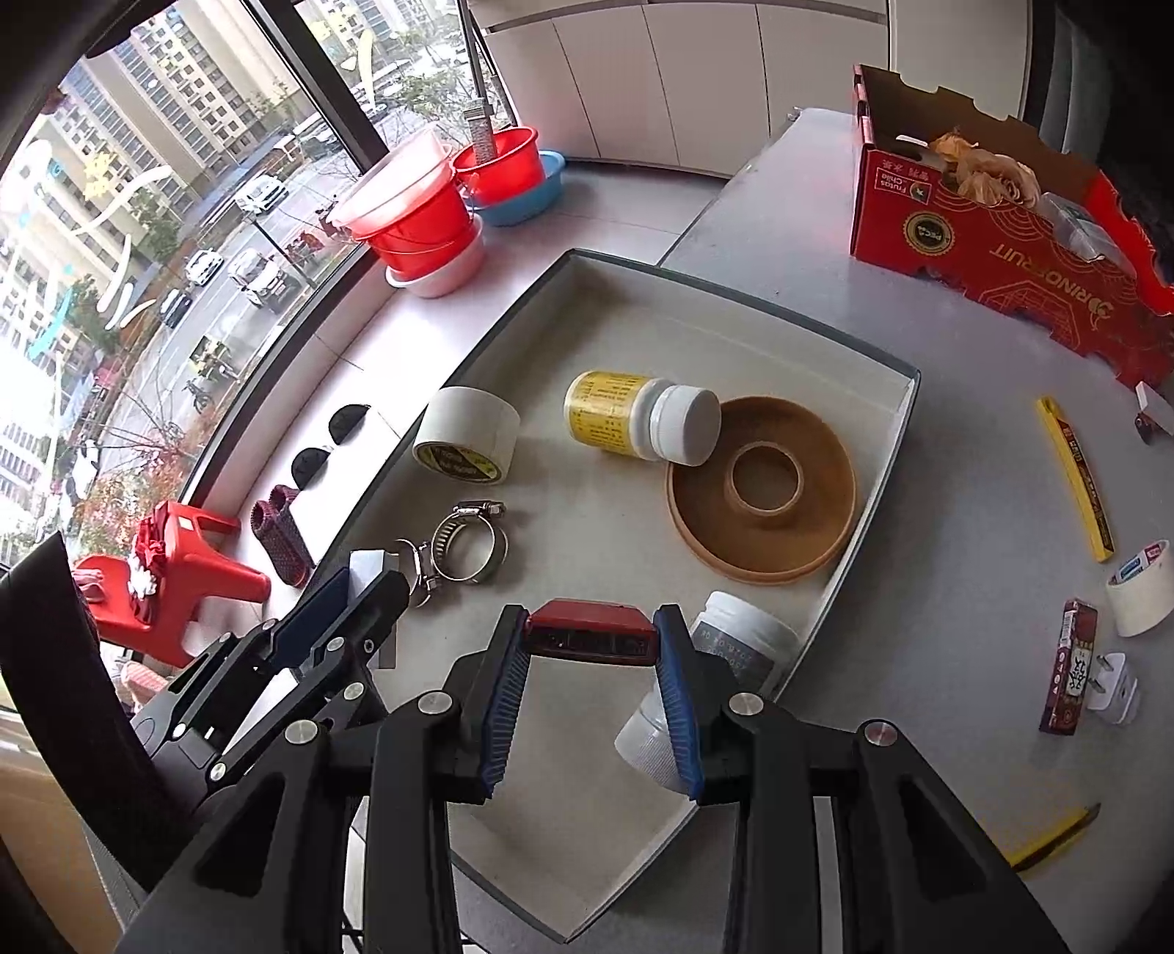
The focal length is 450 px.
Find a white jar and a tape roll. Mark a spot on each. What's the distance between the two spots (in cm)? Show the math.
White jar: at (650, 419), depth ~ 17.0 cm
Tape roll: at (467, 435), depth ~ 18.9 cm
Gap in the image plane ~ 7.6 cm
Depth gap = 18.9 - 17.0 = 1.9 cm
Distance = sqrt(gap in the image plane**2 + depth gap**2) = sqrt(7.6**2 + 1.9**2) = 7.8 cm
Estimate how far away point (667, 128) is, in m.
0.923
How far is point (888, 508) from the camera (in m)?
0.175
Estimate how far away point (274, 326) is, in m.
1.081
